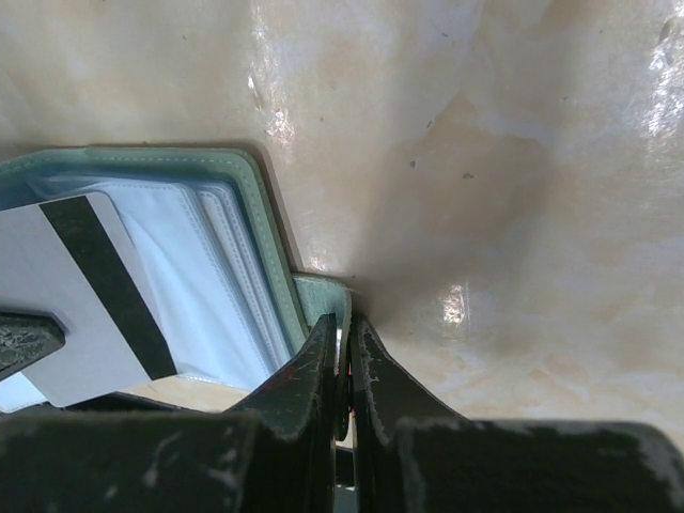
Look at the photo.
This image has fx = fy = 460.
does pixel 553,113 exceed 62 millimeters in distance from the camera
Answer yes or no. yes
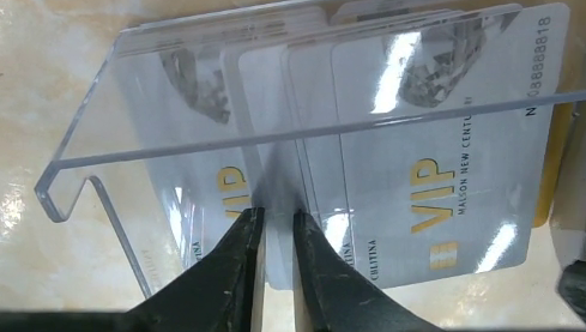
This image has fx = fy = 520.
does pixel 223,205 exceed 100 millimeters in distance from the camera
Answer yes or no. yes
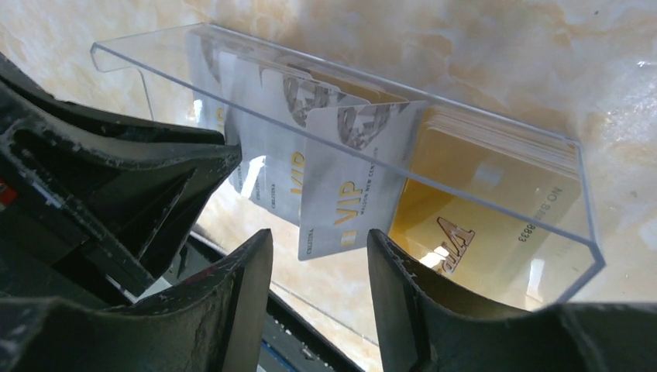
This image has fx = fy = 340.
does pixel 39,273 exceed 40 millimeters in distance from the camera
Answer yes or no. yes
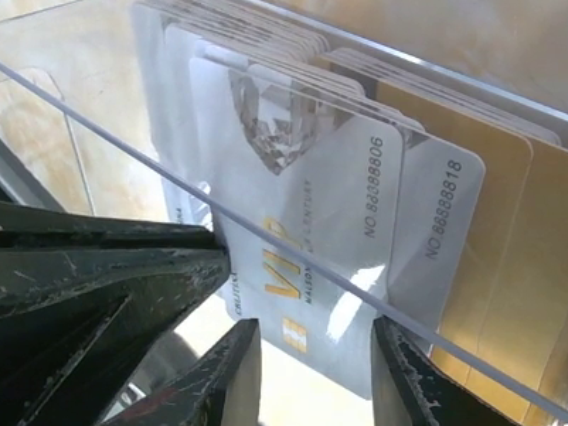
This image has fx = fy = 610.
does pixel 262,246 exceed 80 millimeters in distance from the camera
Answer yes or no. yes
